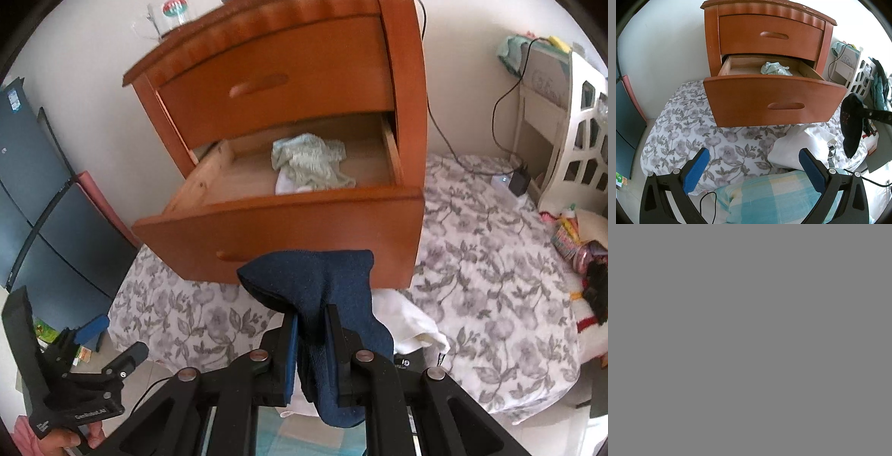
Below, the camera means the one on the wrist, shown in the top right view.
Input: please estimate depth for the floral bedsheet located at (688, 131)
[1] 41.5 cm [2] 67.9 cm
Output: 1
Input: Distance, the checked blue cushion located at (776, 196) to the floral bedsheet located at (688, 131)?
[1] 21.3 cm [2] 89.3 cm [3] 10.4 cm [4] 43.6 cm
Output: 4
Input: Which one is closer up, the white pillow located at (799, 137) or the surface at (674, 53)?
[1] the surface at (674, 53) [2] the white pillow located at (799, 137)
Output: 2
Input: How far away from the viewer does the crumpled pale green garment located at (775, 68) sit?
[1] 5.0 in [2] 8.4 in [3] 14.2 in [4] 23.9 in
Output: 3
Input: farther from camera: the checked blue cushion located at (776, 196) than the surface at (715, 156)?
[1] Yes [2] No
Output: 2
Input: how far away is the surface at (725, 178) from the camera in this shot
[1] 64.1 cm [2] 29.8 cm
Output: 2
